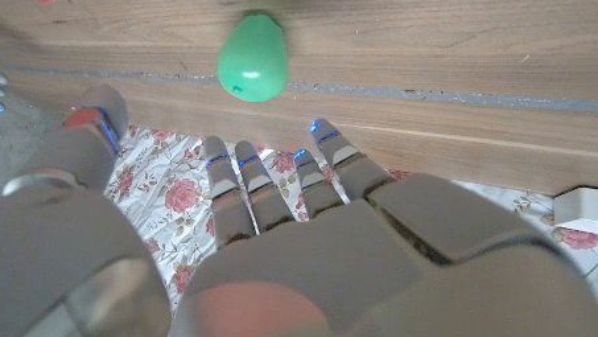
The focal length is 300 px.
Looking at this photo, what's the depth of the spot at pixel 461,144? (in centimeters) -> 43.1 centimeters
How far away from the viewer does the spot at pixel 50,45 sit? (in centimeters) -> 45.4 centimeters
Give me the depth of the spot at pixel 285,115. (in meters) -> 0.483 meters
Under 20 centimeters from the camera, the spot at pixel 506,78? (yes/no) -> no
